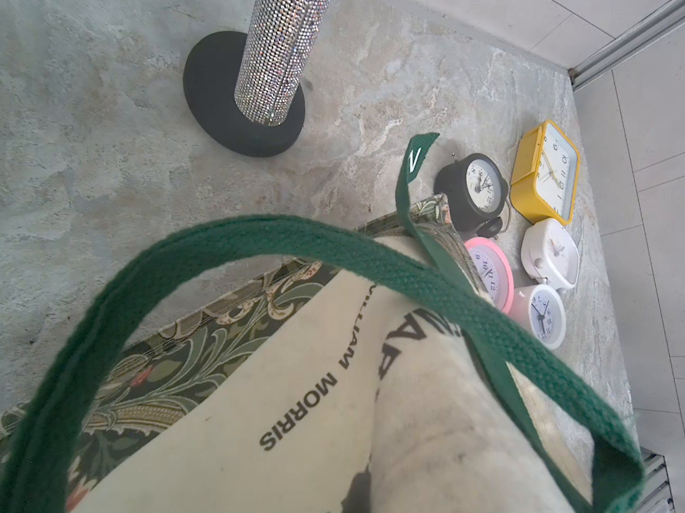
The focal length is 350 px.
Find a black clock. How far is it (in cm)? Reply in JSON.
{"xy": [471, 182], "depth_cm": 45.8}
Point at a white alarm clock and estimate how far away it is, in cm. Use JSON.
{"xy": [548, 248], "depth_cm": 51.8}
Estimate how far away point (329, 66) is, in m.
0.400
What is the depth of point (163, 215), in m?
0.294
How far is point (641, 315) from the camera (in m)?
0.660
